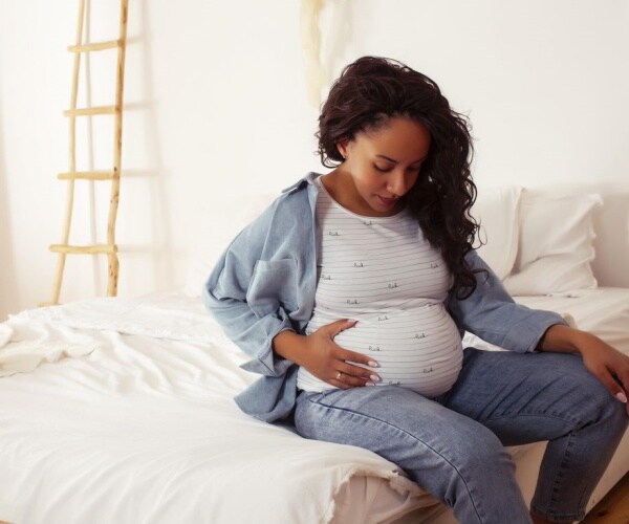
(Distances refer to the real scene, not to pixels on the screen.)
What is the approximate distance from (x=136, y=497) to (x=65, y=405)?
478 millimetres

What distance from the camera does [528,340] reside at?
4.42 feet

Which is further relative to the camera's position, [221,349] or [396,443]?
[221,349]

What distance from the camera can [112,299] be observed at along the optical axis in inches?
102

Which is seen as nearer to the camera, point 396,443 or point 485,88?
point 396,443

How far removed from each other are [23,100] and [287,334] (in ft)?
9.41

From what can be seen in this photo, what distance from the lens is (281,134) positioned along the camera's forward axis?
308cm

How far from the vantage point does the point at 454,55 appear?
2.65 metres

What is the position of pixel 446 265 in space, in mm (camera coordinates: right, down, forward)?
(217, 6, 1383)

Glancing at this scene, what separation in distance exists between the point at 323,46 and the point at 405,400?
1984 millimetres

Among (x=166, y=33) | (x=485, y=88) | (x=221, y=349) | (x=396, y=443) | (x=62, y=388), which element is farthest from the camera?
(x=166, y=33)

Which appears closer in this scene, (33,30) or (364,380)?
(364,380)

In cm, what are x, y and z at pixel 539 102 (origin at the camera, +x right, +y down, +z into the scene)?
(68, -48, 252)

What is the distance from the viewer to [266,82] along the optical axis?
310 centimetres

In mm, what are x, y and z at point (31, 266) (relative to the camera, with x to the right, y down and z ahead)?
(-1298, 22, 3842)

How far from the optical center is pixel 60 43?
3.60 metres

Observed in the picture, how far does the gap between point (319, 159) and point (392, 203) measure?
5.32ft

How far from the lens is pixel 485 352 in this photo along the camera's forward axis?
140cm

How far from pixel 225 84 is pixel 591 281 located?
1.60 meters

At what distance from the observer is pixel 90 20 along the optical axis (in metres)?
3.53

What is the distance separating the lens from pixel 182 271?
3.49 meters

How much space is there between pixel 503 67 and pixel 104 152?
178 cm

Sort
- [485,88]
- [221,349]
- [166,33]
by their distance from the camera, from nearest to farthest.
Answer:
[221,349]
[485,88]
[166,33]
